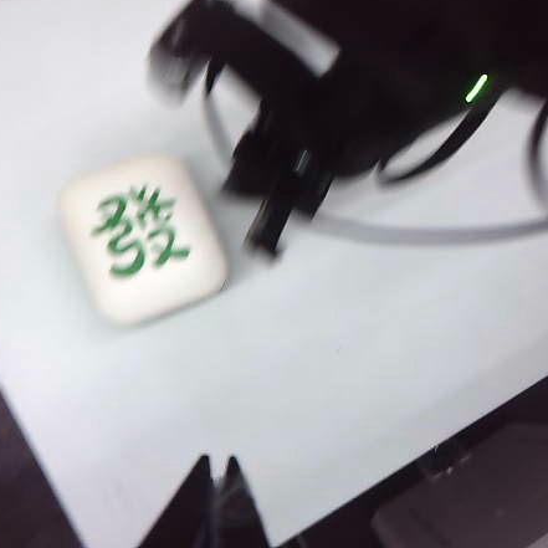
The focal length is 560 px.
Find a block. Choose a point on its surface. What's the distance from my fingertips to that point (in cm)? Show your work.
Where the fingertips would meet: pixel (215, 477), depth ≈ 9.5 cm
Block: pixel (144, 241), depth ≈ 33.4 cm
Ahead = object depth - fingertip depth = 33.4 - 9.5 = 23.9 cm
Right of the fingertips ≈ -6.5 cm
Down from the fingertips ≈ -4.4 cm
Straight-line distance = √(ahead² + right² + down²) = √(23.9² + (-6.5)² + (-4.4)²) = 25.2 cm
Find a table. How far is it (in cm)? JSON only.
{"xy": [384, 326], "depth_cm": 41.0}
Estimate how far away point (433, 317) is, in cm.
41.4
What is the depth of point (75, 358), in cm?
38.9
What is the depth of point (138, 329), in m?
0.396
